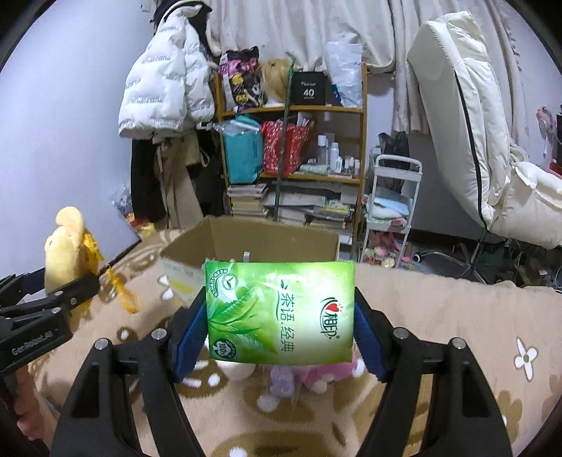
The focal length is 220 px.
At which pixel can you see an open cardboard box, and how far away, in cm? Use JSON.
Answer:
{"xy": [278, 239], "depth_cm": 37.3}

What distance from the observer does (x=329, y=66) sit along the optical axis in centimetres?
72.6

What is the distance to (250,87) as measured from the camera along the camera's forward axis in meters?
0.86

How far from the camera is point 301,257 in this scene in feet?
1.22

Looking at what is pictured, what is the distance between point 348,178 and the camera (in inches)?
36.47

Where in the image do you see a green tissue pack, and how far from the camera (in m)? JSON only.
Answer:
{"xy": [281, 309], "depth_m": 0.091}

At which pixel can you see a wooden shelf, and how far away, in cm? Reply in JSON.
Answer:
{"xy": [328, 108], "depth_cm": 80.1}

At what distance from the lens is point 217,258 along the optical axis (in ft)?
1.41

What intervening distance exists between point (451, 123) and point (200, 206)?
1277 mm

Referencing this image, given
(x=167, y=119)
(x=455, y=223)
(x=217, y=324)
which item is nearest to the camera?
(x=217, y=324)

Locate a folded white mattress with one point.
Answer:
[467,123]

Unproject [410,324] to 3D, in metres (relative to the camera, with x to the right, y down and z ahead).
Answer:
(0.212, 0.149, 0.285)

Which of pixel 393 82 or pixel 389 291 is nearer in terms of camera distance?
pixel 389 291

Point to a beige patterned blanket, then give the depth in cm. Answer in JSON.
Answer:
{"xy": [439, 316], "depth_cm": 28.5}

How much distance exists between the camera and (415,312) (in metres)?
0.30

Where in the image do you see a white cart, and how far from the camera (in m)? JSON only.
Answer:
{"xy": [390, 204], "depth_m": 0.829}

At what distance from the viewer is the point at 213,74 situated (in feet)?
2.65

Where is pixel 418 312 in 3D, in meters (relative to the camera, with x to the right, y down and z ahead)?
(0.242, 0.139, 0.304)

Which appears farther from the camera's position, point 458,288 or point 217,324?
point 458,288

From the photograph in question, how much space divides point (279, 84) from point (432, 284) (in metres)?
0.96

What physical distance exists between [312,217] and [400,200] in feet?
1.48

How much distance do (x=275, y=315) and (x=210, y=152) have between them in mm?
1224

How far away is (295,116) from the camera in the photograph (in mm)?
862
